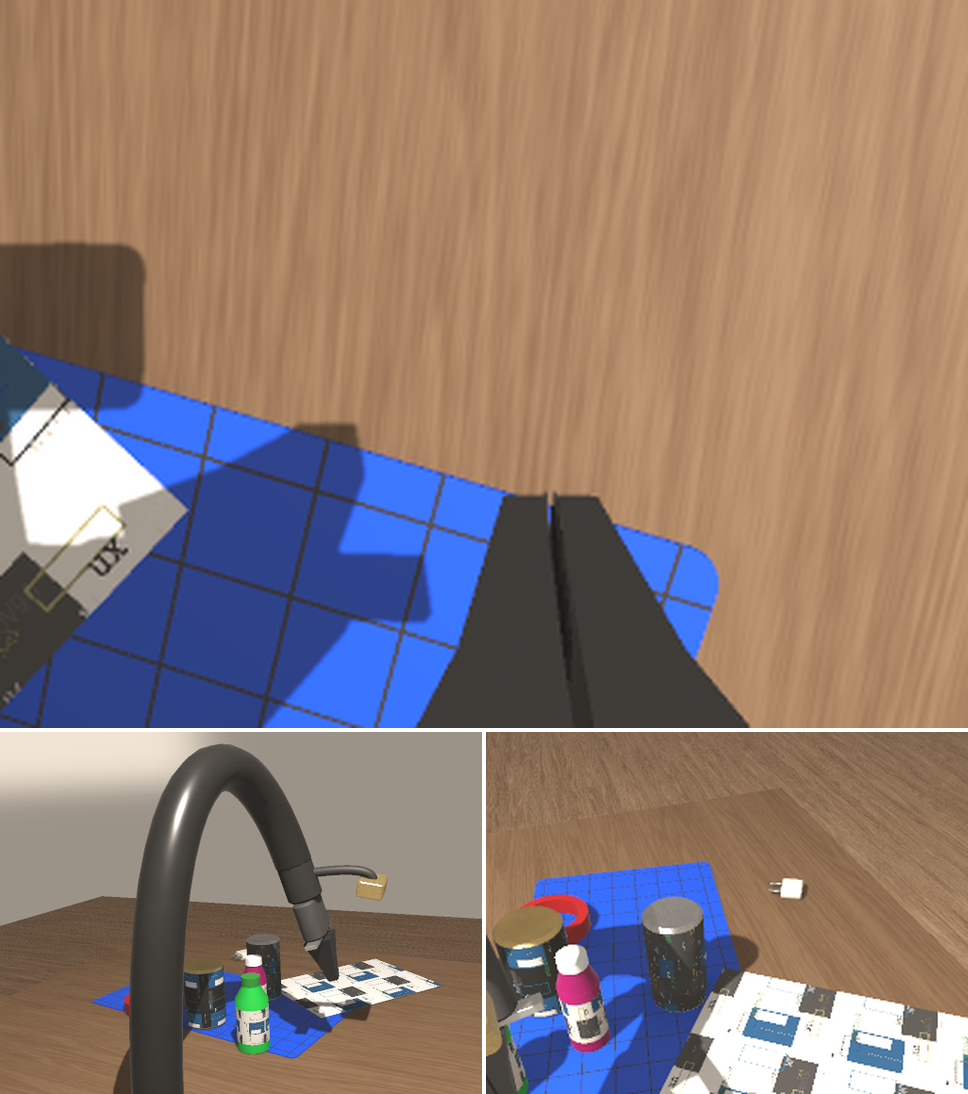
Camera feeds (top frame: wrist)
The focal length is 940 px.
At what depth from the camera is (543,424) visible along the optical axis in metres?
0.264

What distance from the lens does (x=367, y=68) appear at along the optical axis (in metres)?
0.249

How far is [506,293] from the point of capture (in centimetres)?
25.8

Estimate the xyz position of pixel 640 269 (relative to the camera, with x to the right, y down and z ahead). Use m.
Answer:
(0.042, -0.026, 0.252)

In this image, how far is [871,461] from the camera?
256 mm

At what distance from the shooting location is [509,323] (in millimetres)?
259

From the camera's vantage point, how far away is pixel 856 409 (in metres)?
0.253

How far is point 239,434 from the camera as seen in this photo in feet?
0.897

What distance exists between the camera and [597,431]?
0.263 meters

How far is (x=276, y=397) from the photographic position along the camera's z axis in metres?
0.272
